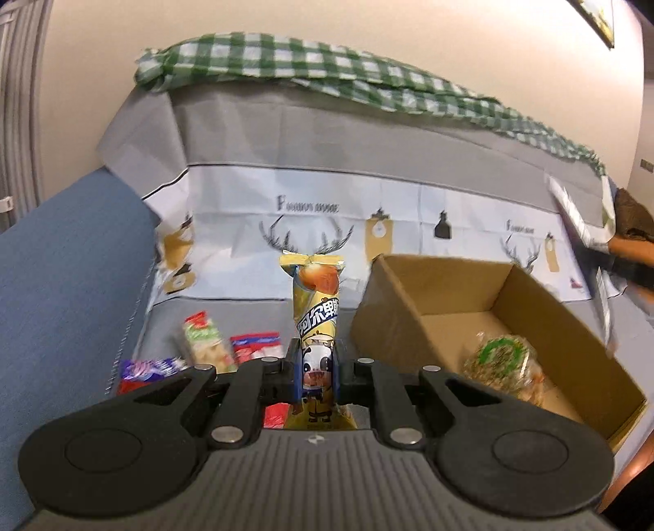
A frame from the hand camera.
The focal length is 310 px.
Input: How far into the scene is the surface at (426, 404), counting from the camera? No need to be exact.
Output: Looking through the camera, the surface at (426, 404) is about 8 centimeters away.
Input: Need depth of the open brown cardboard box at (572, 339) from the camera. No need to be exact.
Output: The depth of the open brown cardboard box at (572, 339) is 32 centimeters.
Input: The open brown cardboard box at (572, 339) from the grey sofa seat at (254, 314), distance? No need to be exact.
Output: The 3D distance between the open brown cardboard box at (572, 339) and the grey sofa seat at (254, 314) comes to 48 centimeters.
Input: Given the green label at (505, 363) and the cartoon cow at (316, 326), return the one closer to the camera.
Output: Looking at the green label at (505, 363) and the cartoon cow at (316, 326), what sits nearer the lens is the cartoon cow.
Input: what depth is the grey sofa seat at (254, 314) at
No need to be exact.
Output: The grey sofa seat at (254, 314) is at a depth of 42 centimeters.
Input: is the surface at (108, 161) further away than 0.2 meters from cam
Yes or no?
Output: Yes
